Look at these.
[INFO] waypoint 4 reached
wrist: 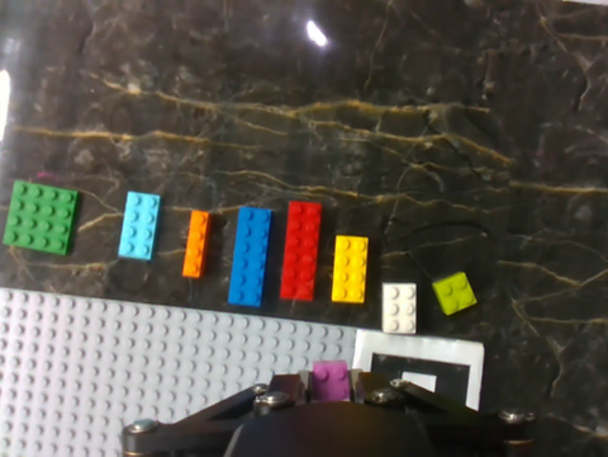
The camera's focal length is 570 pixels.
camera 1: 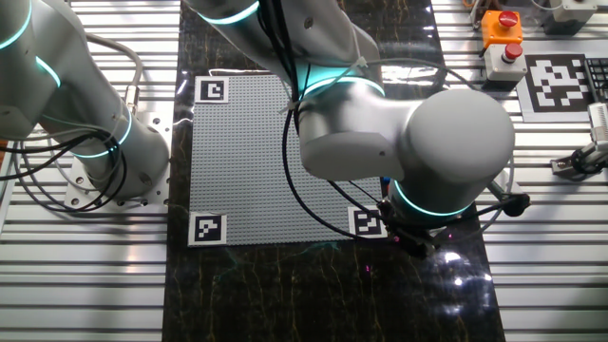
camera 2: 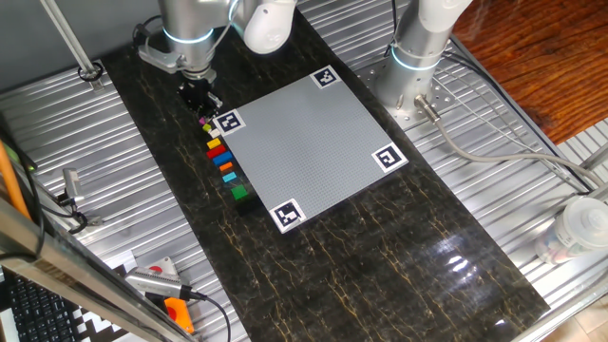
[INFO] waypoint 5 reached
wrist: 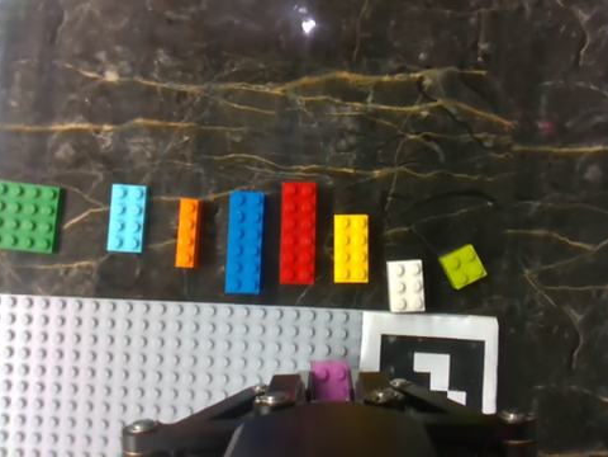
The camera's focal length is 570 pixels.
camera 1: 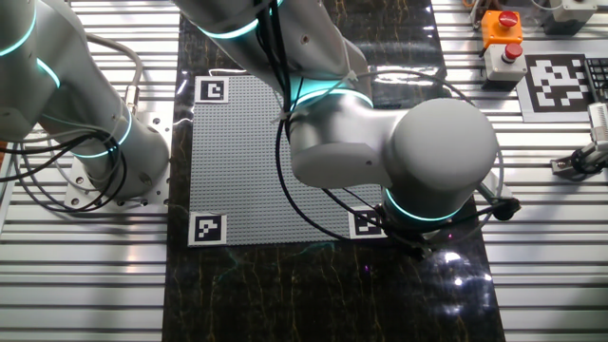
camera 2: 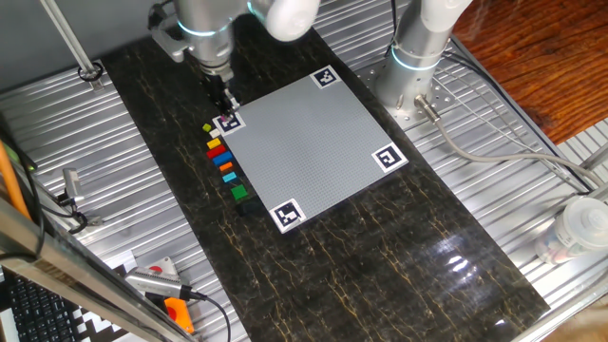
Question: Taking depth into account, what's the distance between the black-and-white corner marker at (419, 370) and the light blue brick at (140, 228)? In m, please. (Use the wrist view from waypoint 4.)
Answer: 0.158 metres

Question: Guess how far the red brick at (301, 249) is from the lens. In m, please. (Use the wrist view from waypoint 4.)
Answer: 0.287 metres

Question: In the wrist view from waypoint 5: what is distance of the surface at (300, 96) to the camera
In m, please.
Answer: 0.283 metres

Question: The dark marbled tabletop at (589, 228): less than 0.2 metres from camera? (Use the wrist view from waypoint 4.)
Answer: no

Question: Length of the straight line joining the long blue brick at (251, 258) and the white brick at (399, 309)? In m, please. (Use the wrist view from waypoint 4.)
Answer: 0.078 metres

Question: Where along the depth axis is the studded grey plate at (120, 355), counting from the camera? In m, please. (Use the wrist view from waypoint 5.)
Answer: 0.281 metres

